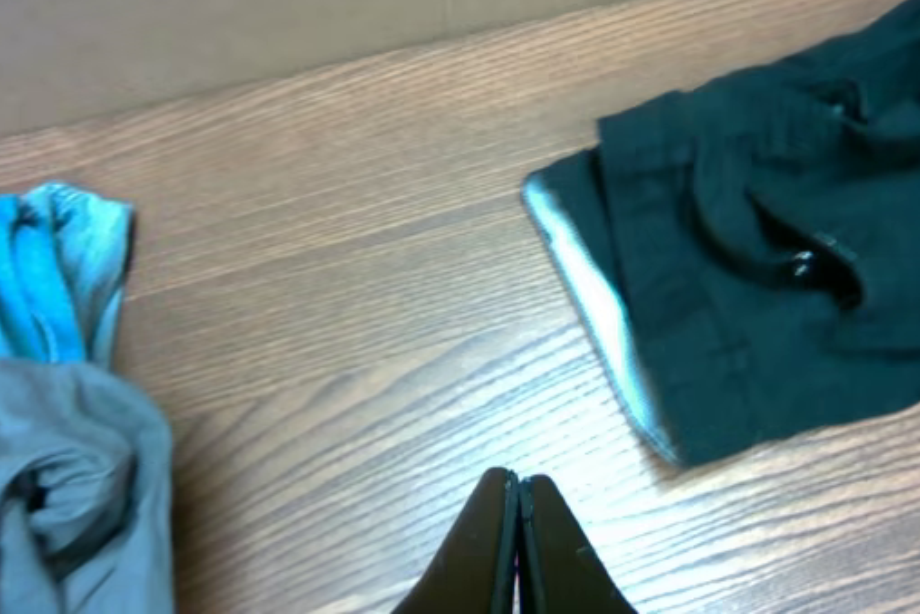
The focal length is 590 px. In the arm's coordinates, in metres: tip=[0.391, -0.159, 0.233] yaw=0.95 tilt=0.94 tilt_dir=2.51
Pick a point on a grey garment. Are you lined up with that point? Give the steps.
Grey garment: pixel (55, 433)
Where the gripper would land if lowered straight down: (510, 565)
Gap right in the picture: about -0.171 m
Gap up in the picture: about 0.038 m
Picture right, in the arm's axes = (cos(yaw), sin(yaw)) = (cos(0.95), sin(0.95)) = (0.582, 0.813)
Picture up, in the arm's axes = (-sin(yaw), cos(yaw)) = (-0.813, 0.582)
Move = gap right * picture right + gap up * picture up = -0.171 * (0.582, 0.813) + 0.038 * (-0.813, 0.582) = (-0.130, -0.117) m
Target = tip + move = (0.391, -0.159) + (-0.130, -0.117) = (0.261, -0.276) m
Distance to move = sqrt((-0.130)^2 + (-0.117)^2) = 0.175 m
Lined up (within 0.02 m)? 0.175 >= 0.02, so no
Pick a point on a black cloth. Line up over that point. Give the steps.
Black cloth: pixel (832, 209)
Where the gripper would land if lowered straight down: (510, 565)
Gap right in the picture: about 0.198 m
Gap up in the picture: about 0.202 m
Picture right, in the arm's axes = (cos(yaw), sin(yaw)) = (cos(0.95), sin(0.95)) = (0.582, 0.813)
Picture up, in the arm's axes = (-sin(yaw), cos(yaw)) = (-0.813, 0.582)
Move = gap right * picture right + gap up * picture up = 0.198 * (0.582, 0.813) + 0.202 * (-0.813, 0.582) = (-0.049, 0.279) m
Target = tip + move = (0.391, -0.159) + (-0.049, 0.279) = (0.342, 0.120) m
Distance to move = sqrt((-0.049)^2 + 0.279^2) = 0.283 m
Lined up before the move (within 0.02 m)? 0.283 >= 0.02, so no
